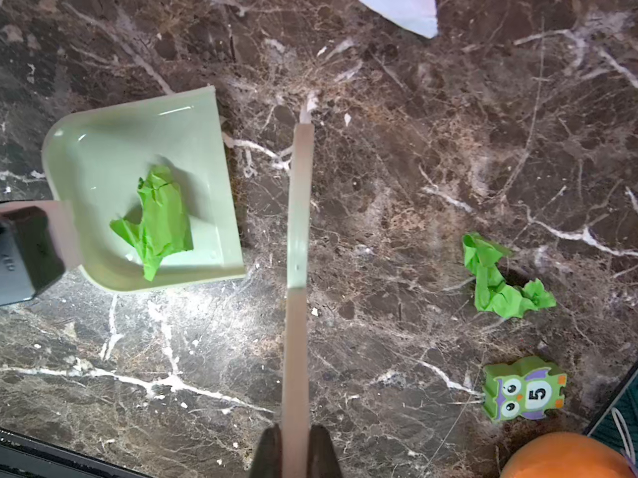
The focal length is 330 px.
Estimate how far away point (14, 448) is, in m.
0.340
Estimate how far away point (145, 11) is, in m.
0.243
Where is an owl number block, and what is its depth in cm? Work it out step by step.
Position in the image: (524, 385)
Endpoints: (523, 358), (526, 417)
Size in the image = √((526 - 523)² + (417 - 358)²) = 59 px
Physical size ≈ 5.3 cm
Distance = focal length × physical size / size in the image = 330 × 5.3 / 59 = 29.6 cm
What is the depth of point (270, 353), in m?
0.319
